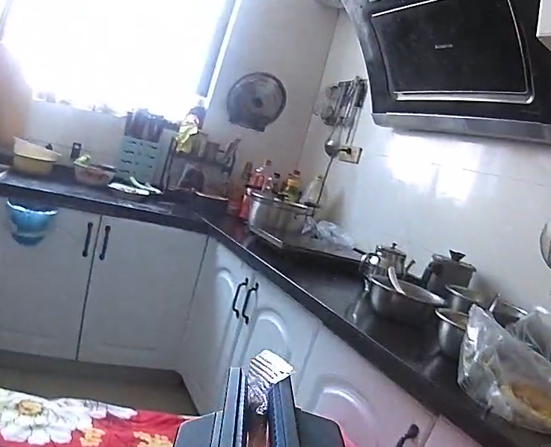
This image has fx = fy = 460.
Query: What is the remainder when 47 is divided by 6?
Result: The remainder is 5.
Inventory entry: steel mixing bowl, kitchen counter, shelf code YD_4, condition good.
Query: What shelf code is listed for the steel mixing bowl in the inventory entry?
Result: The shelf code listed is YD_4.
Query: What is the distance between the camera and the black counter near <400, 323>?
Result: ~3 ft
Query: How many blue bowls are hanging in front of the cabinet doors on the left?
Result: One blue bowl
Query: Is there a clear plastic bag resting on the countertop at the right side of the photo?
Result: Yes, there is.
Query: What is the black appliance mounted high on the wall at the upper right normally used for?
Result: It is normally used to draw away smoke and steam from cooking.
